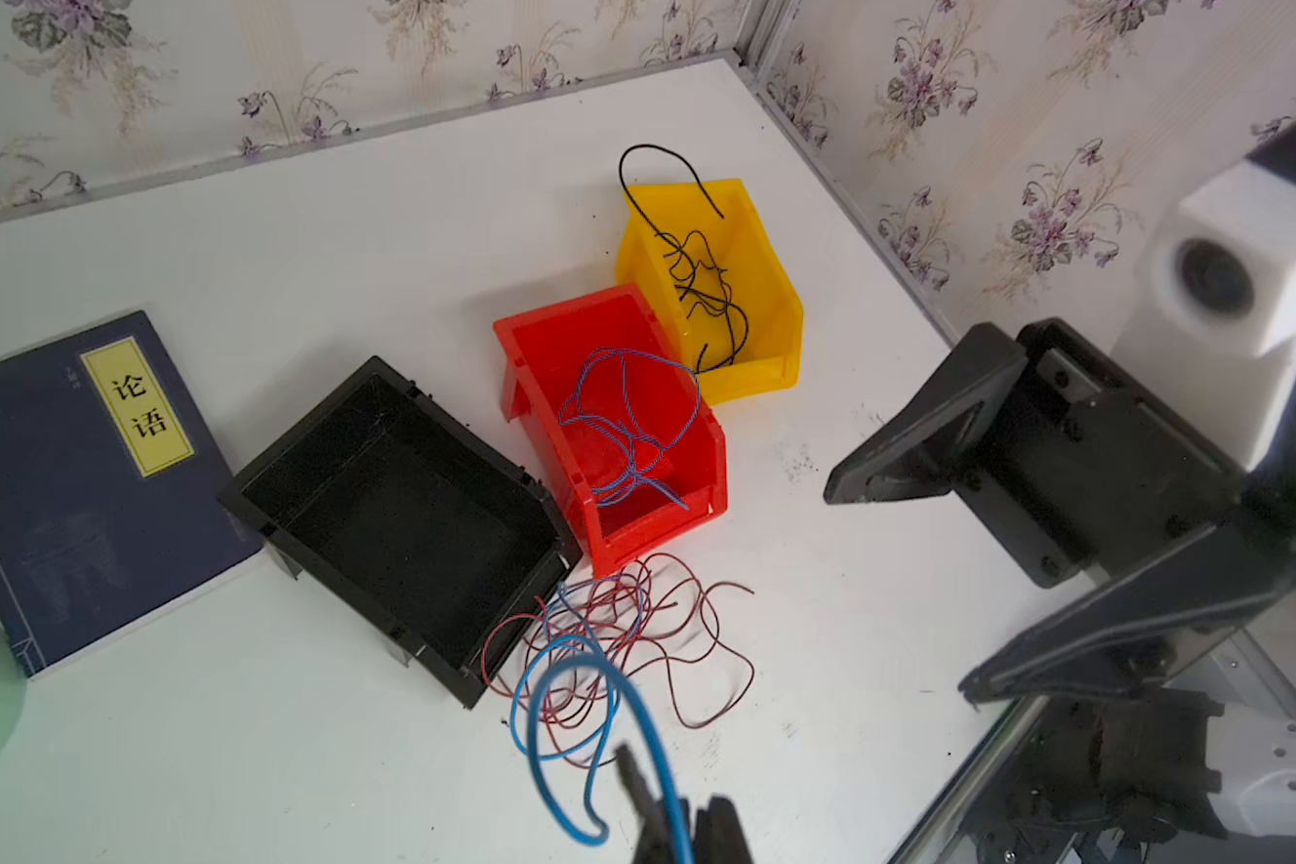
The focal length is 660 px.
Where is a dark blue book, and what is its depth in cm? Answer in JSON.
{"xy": [68, 445], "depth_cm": 40.7}
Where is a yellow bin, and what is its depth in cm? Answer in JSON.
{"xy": [745, 246], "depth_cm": 60.4}
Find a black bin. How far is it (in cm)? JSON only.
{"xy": [387, 502], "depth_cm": 46.3}
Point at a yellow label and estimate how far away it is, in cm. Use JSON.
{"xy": [134, 396], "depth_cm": 42.8}
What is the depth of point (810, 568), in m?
0.563
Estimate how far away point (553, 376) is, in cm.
54.6
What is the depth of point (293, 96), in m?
0.550
